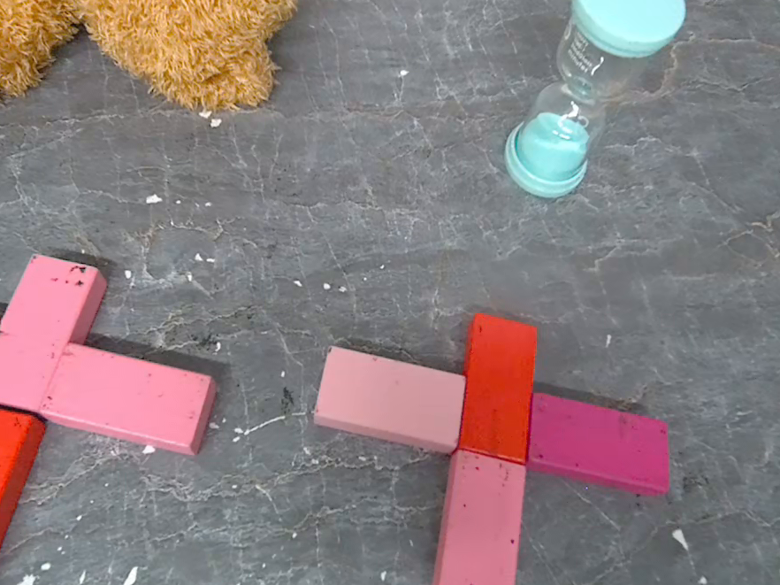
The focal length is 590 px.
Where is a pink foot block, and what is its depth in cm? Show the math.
Pixel: (387, 399)
Edge pixels: (320, 384), (461, 416)
Span in the image = √((461 − 320)² + (416 − 384)²) = 145 px
Real span ≈ 6.0 cm
Depth = focal length × real span ÷ span in the image = 590 × 6.0 ÷ 145 = 24.4 cm
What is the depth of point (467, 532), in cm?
23.0
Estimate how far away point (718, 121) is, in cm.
34.5
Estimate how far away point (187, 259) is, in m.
0.28
